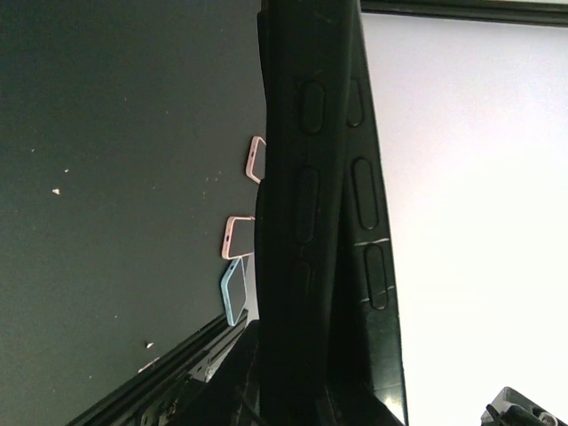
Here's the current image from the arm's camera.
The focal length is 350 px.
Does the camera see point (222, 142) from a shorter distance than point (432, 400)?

yep

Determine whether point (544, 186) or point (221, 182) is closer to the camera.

point (221, 182)

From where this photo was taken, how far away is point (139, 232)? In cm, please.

37.5 centimeters

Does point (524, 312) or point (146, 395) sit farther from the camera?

point (524, 312)

